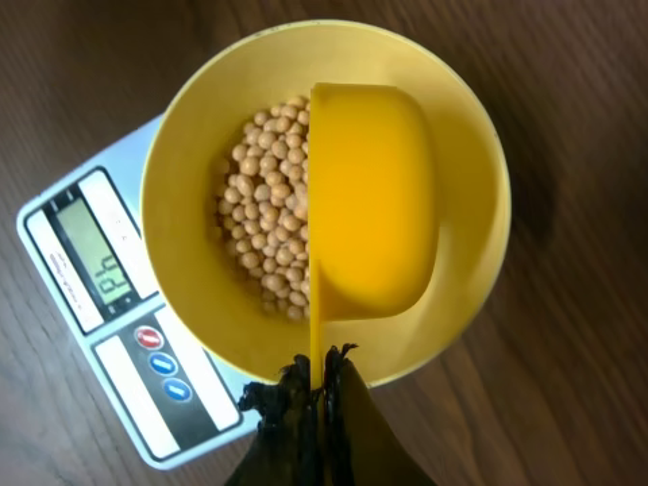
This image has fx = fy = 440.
The range offset of the surface at (x=513, y=111) beyond the surface at (x=432, y=192) is 11.5 centimeters.
The surface at (x=569, y=122) has a depth from the camera of 21.7 centimeters.
The camera's distance to the surface at (x=560, y=421) comes out to 22.3 centimeters.
Seen from the camera, the surface at (x=591, y=107) lies at a depth of 21.7 centimeters.
